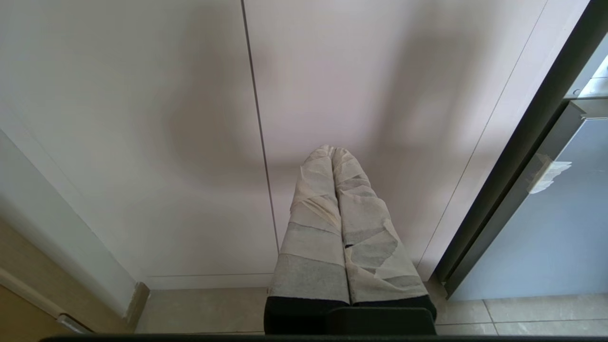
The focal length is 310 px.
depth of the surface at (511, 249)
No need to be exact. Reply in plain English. It's roughly 830 mm from the lens.
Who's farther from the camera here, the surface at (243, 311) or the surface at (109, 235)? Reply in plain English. That would be the surface at (243, 311).
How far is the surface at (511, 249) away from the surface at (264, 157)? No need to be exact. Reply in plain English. Estimated: 696 mm.
